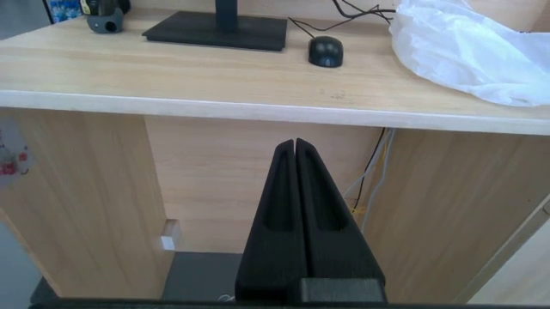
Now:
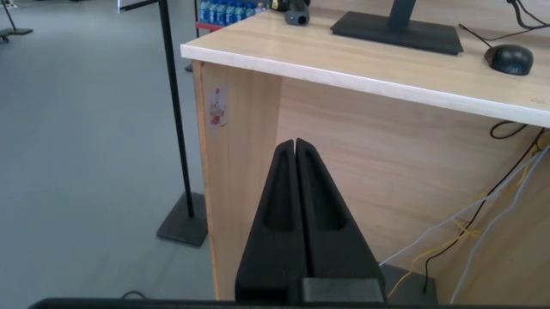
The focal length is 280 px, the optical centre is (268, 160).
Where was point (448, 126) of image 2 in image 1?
hidden
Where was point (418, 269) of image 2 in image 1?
hidden
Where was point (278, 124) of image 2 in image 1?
[150, 140]
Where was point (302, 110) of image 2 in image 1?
[171, 120]
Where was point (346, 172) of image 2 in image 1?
[236, 174]
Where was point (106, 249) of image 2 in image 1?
out of view
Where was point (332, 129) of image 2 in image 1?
[208, 135]
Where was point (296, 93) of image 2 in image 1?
hidden
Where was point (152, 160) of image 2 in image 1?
hidden
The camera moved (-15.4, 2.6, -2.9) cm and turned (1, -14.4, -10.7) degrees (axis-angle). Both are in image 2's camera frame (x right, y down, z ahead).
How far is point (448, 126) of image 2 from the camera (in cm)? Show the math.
Same point in image 1: hidden, so can't triangulate
Depth ≈ 77.9 cm
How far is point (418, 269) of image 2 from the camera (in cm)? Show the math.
Same point in image 1: hidden, so can't triangulate
Depth ≈ 116.1 cm
